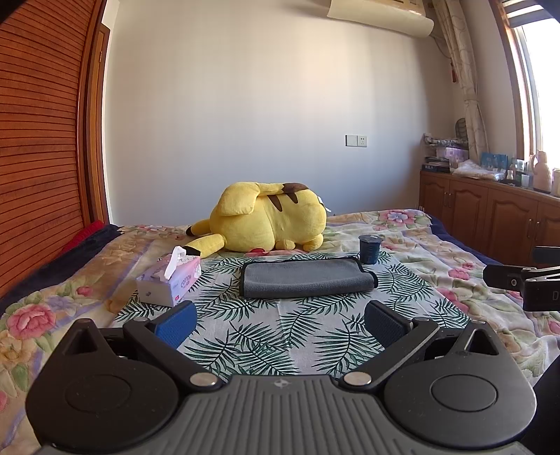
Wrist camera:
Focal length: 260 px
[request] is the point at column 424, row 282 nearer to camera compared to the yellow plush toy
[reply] Yep
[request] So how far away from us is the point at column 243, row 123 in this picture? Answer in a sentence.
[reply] In camera coordinates, the point at column 243, row 123 has a depth of 63.5 in.
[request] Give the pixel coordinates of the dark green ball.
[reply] I can't answer that: there isn't a dark green ball in the photo.
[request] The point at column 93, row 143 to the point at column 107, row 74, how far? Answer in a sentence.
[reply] The direct distance between the point at column 93, row 143 and the point at column 107, row 74 works out to 23.3 in.
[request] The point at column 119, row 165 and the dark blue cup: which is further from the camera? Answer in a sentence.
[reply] Of the pair the point at column 119, row 165 and the dark blue cup, the one farther out is the point at column 119, row 165.
